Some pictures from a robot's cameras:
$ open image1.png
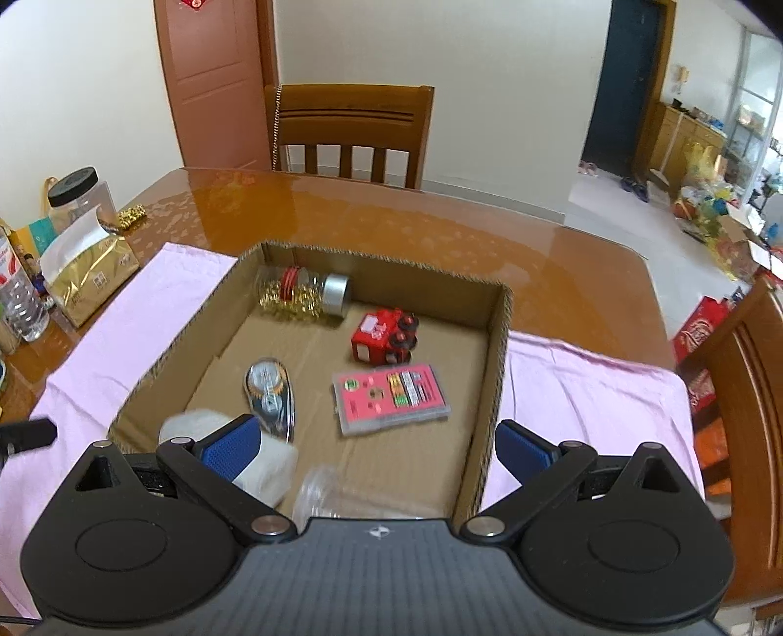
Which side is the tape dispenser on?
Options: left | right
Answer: left
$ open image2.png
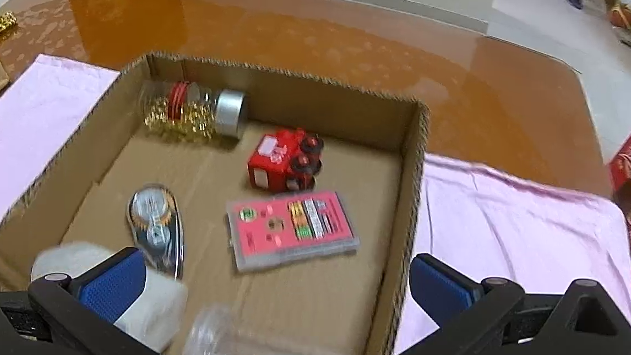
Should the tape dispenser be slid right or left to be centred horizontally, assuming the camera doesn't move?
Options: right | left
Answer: right
